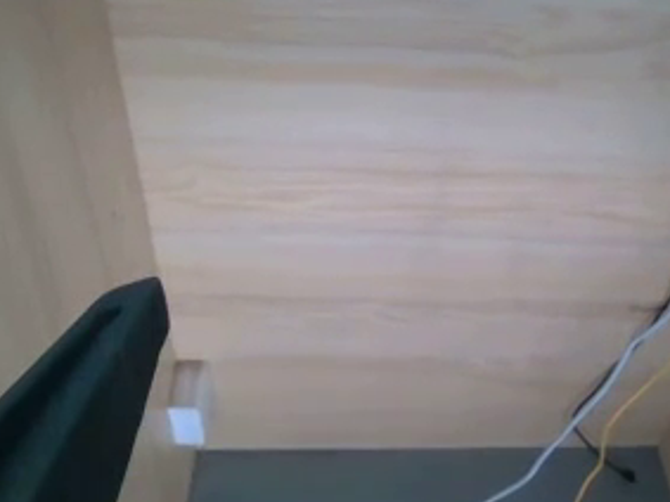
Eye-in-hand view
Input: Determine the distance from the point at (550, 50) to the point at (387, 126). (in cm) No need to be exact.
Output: approx. 18 cm
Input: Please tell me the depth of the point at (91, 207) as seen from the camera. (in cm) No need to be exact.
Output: approx. 70 cm
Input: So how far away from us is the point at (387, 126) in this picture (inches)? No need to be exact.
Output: approx. 33 in
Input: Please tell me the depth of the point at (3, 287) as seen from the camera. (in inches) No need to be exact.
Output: approx. 20 in
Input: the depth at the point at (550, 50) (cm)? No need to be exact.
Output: approx. 79 cm
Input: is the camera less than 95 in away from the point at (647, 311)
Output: yes
